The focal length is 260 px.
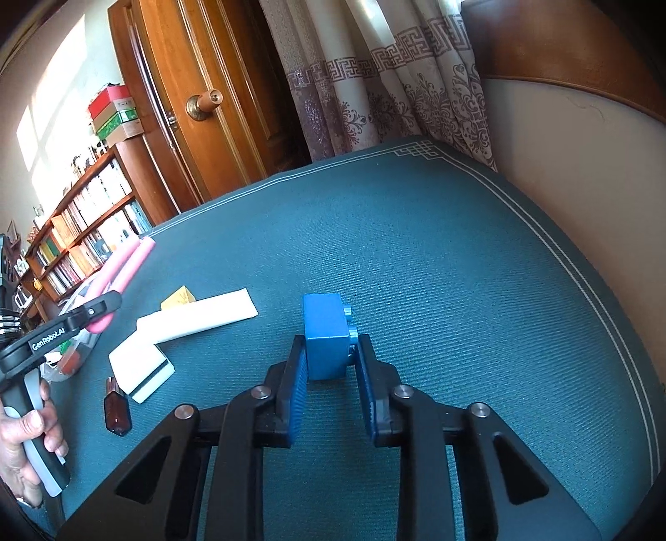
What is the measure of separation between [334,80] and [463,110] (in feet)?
0.950

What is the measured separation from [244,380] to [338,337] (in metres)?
0.086

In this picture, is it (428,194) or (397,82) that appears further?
(397,82)

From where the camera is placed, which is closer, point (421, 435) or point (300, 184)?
point (421, 435)

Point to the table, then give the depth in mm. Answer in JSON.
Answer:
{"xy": [458, 258], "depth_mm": 173}

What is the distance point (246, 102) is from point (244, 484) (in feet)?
2.674

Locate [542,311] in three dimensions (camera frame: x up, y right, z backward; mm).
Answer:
(-21, 136, -118)

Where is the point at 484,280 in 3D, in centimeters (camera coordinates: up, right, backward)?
(-0.2, 10.7, -15.2)

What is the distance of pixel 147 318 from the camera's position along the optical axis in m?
0.165

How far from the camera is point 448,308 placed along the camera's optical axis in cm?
14.6

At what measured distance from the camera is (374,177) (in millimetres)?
322

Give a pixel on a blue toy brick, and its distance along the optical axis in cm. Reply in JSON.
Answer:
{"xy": [326, 335], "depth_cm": 10.6}

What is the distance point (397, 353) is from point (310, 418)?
6.1 centimetres

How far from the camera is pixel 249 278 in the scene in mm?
231

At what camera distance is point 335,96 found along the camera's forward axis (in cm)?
44.9

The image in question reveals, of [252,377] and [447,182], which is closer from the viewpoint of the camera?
[252,377]

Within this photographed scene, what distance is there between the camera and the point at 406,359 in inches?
5.19

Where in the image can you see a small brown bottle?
(118,412)

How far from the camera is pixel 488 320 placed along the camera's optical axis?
0.130 metres

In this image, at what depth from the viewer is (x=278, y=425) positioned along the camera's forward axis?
0.065m
